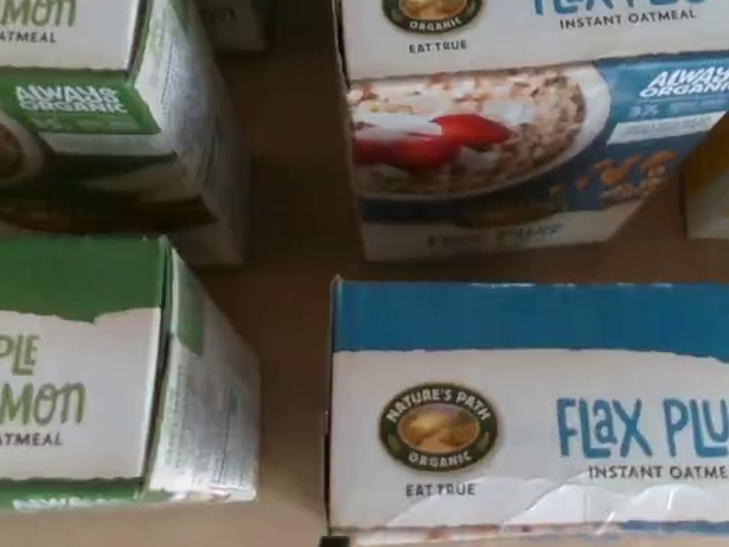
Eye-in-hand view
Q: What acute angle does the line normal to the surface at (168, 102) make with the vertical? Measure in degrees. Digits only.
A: 88
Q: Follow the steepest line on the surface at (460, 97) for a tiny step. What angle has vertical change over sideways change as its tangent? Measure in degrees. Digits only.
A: 83
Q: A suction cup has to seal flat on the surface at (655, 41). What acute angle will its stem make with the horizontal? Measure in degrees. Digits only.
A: 86
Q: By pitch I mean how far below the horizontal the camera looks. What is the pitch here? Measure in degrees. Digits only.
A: 77
